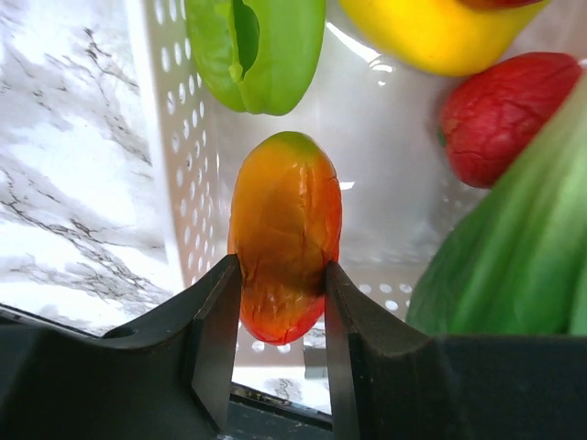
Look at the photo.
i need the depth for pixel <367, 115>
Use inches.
8 inches
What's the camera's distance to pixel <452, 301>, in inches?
7 inches
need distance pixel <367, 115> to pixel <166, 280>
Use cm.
19 centimeters
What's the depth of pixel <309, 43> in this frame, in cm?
15 centimeters
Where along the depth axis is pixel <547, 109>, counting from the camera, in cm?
15 centimeters
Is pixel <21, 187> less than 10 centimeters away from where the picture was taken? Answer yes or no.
no
